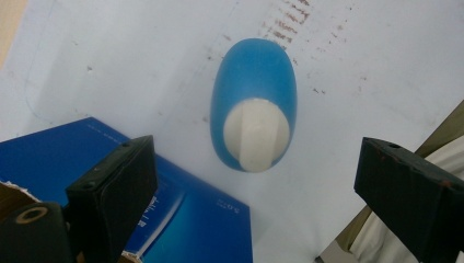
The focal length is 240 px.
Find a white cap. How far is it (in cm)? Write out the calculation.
Position in the image: (256, 127)
Edges: (232, 109), (279, 156)
Apparent size = √((279 − 232)² + (156 − 109)²) = 66 px
Real size ≈ 3.2 cm
Distance = focal length × real size / apparent size = 240 × 3.2 / 66 = 11.6 cm
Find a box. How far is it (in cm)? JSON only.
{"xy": [194, 229], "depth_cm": 23.3}
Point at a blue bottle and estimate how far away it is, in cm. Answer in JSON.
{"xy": [253, 101], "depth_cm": 11.8}
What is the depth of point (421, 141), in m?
0.319
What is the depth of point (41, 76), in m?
0.299
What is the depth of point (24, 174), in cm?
17.6
